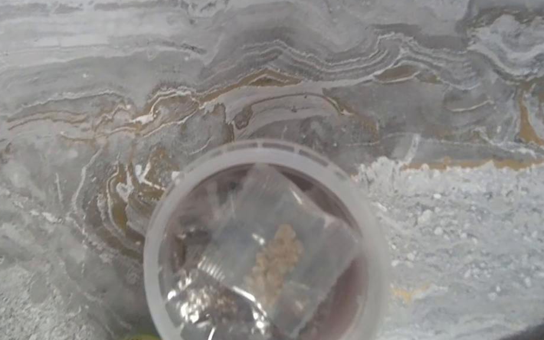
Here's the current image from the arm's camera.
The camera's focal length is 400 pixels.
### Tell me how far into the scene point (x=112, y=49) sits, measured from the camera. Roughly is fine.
Its depth is about 7 in.

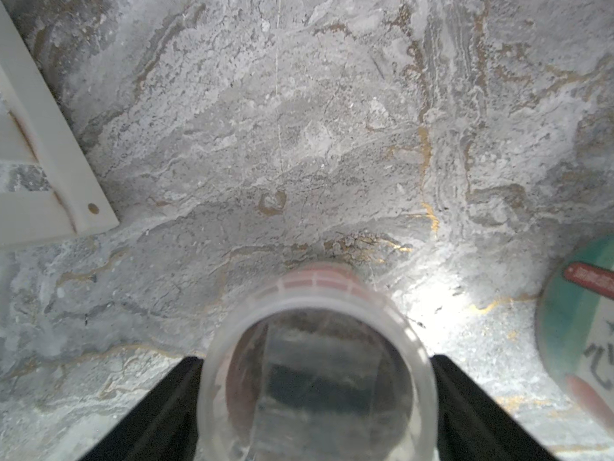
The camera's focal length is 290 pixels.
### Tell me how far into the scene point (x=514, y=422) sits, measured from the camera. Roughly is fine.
Its depth is about 3 in.

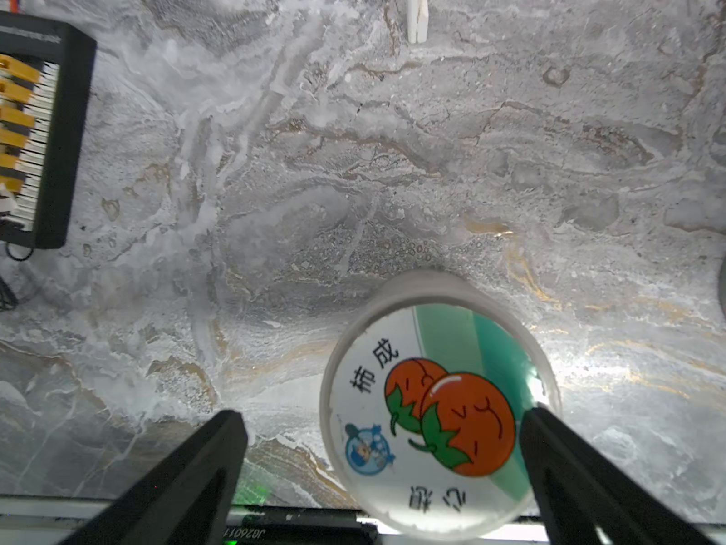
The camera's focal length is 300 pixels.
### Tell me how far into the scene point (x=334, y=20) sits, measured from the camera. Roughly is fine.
Its depth is about 7 in.

